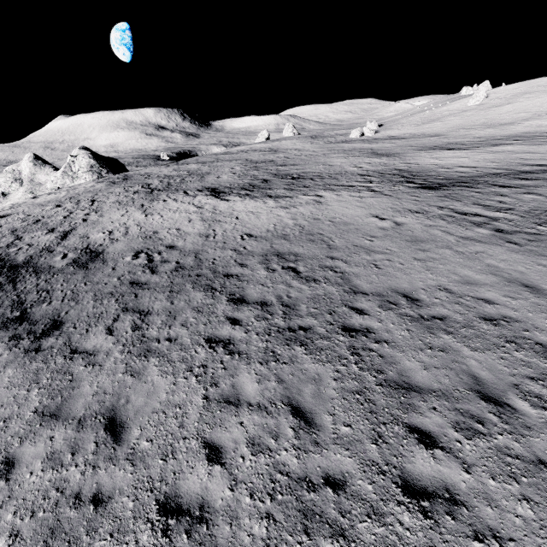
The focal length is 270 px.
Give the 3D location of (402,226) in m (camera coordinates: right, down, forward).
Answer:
(7.30, -2.67, 15.42)

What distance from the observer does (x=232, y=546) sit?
414 cm

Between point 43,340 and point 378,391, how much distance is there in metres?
10.3

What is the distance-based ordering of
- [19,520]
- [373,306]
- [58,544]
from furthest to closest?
[373,306]
[19,520]
[58,544]

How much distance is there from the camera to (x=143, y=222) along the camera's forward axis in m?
20.2

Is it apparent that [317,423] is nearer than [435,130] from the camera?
Yes

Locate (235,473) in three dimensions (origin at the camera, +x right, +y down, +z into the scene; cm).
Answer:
(-70, 368, 502)

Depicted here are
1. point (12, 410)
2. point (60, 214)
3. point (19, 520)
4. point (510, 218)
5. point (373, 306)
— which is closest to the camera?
point (19, 520)

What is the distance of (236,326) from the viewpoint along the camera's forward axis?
345 inches

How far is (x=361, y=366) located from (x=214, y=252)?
380 inches

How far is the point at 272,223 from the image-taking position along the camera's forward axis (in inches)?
696

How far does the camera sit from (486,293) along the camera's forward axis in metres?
9.23

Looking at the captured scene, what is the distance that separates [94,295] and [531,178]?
32.3 m

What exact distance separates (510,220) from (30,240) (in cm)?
2931

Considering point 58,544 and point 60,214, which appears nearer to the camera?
point 58,544

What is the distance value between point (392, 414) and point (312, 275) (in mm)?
6284

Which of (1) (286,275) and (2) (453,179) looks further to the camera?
(2) (453,179)

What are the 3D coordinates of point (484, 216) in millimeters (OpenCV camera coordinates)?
(12102, -3265, 15711)

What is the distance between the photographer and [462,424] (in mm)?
5477

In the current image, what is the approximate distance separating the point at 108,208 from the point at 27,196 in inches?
1270

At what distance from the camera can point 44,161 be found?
158ft

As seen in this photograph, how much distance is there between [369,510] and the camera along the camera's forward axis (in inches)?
173

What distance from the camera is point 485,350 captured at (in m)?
7.08
